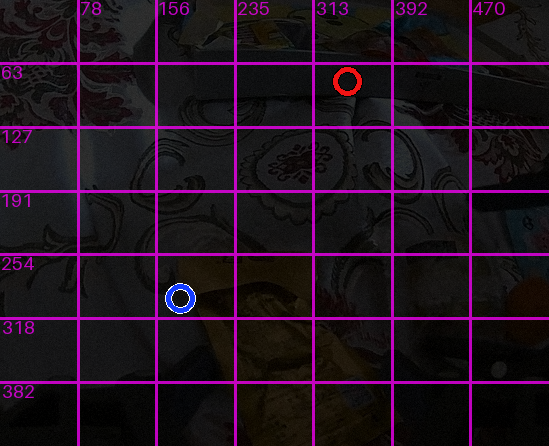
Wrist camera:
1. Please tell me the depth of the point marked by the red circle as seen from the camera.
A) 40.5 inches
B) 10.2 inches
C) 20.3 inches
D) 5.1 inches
B) 10.2 inches
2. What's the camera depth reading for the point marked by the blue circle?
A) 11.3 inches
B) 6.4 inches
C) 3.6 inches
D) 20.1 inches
B) 6.4 inches
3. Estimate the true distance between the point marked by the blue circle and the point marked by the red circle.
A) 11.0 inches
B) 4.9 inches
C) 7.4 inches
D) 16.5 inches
C) 7.4 inches
